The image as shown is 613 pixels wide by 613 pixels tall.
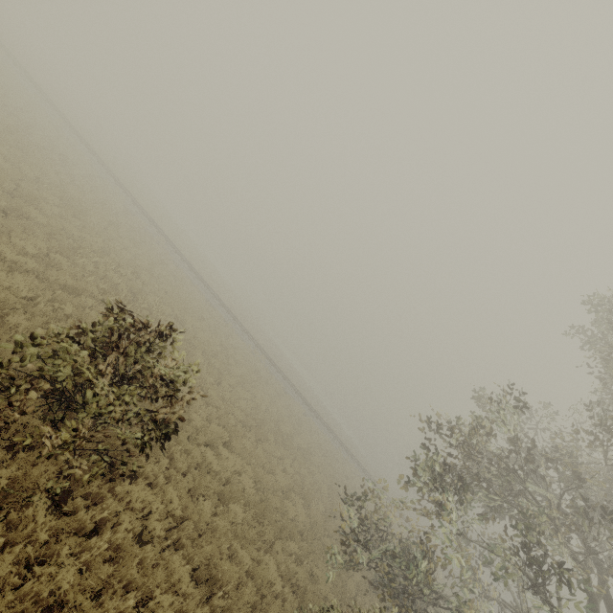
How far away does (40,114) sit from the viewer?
22.1 m

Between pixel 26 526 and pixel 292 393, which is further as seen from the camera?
pixel 292 393

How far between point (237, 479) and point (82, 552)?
588cm

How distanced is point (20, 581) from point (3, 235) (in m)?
8.73

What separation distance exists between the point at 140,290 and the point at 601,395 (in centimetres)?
2167

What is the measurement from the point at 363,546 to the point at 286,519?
10.4 ft

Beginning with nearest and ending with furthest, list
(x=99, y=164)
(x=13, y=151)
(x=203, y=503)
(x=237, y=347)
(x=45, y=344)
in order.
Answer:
1. (x=45, y=344)
2. (x=203, y=503)
3. (x=13, y=151)
4. (x=237, y=347)
5. (x=99, y=164)

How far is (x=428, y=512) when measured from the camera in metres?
9.28

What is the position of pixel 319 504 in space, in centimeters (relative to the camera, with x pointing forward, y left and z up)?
(1541, -65, -994)

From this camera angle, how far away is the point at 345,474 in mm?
25812

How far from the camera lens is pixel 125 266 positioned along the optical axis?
15.5m

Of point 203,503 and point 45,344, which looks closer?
point 45,344

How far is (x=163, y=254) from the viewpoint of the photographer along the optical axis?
2534cm

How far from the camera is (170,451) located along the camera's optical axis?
28.1ft

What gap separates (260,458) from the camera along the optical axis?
13.0m

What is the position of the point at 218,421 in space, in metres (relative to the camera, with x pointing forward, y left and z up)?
(12.60, 3.60, -4.75)

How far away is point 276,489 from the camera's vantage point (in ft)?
40.5

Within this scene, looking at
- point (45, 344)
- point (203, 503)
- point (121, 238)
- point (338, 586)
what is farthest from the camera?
point (121, 238)

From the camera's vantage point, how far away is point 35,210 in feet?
36.5

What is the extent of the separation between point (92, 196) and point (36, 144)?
3.41m

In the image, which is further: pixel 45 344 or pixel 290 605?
pixel 290 605

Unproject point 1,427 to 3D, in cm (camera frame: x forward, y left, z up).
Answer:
(536, 534, -212)
